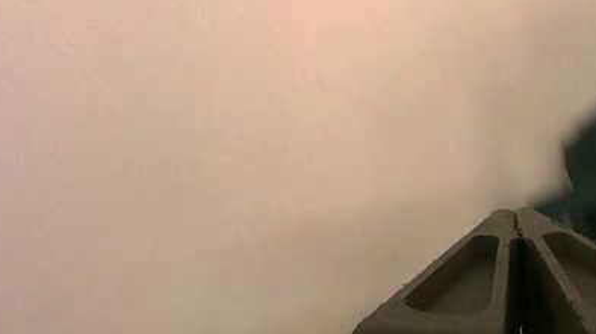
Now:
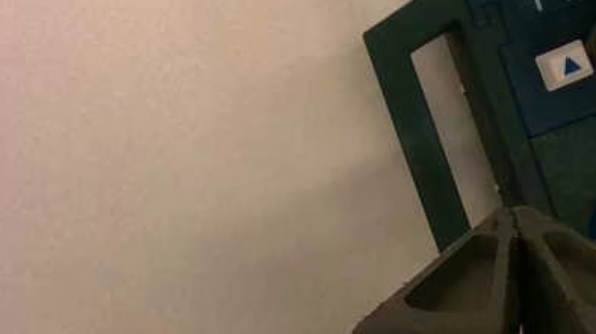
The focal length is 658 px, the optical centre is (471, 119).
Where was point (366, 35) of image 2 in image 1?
[538, 205]
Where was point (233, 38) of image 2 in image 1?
[401, 179]
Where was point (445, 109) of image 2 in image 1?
hidden
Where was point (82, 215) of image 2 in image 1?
[239, 292]
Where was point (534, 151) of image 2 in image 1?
out of view
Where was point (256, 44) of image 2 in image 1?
[418, 188]
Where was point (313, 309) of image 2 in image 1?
out of view
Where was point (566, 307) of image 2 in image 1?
on the gripper
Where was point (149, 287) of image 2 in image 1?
out of view
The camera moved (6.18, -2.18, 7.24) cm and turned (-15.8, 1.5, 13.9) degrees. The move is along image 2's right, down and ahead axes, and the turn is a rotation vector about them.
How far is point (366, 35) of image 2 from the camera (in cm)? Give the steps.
In image 1: (538, 205)
Lens distortion: small
With the camera's turn undone = (538, 205) rotated by (15.8, -1.5, -13.9) degrees = (518, 7)
Parallax in x = 518 - 366 = 152 px
Pixels from centre = 518 - 471 = 47 px
Depth = (focal length * move right - pixels from centre * move ahead) / parallax = (658 * 6.18 - 47 * 7.24) / 152 = (4066.44 - 340.28) / 152 = 3726.16 / 152 = 24.5 cm
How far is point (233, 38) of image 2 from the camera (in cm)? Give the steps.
In image 1: (401, 179)
Lens distortion: small
With the camera's turn undone = (401, 179) rotated by (15.8, -1.5, -13.9) degrees = (377, 15)
Parallax in x = 377 - 233 = 144 px
Pixels from centre = 377 - 471 = -94 px
Depth = (focal length * move right - pixels from centre * move ahead) / parallax = (658 * 6.18 - (-94) * 7.24) / 144 = (4066.44 - (-680.56)) / 144 = 4747 / 144 = 33.0 cm
